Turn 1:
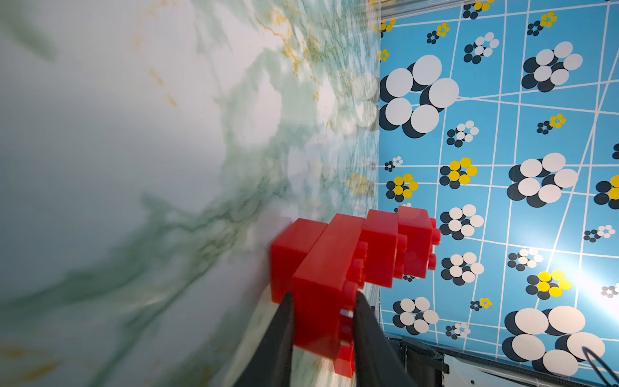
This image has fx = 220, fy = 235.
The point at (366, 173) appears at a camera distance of 41.7cm.
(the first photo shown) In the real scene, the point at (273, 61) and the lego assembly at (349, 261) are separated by 9.5cm, point to point.
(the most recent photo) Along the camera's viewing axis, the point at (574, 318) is 60.9cm out.
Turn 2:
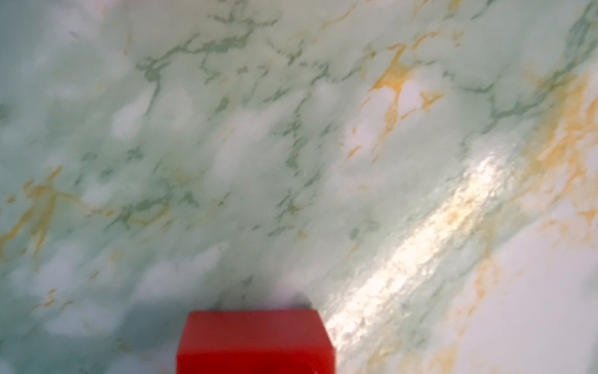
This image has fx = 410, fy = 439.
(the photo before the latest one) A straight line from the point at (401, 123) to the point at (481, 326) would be 65.9cm long.
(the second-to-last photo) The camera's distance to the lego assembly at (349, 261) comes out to 9.4cm.
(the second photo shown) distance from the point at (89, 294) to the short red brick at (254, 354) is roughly 4.2cm
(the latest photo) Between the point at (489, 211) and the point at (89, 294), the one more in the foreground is the point at (89, 294).
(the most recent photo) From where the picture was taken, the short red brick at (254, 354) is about 8.1cm away.
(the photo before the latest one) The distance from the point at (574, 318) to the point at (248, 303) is 96.1cm.
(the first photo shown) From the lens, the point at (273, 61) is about 10.6cm away.
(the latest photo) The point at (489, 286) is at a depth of 11.4cm.
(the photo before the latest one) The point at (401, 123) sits 67.7cm from the camera.
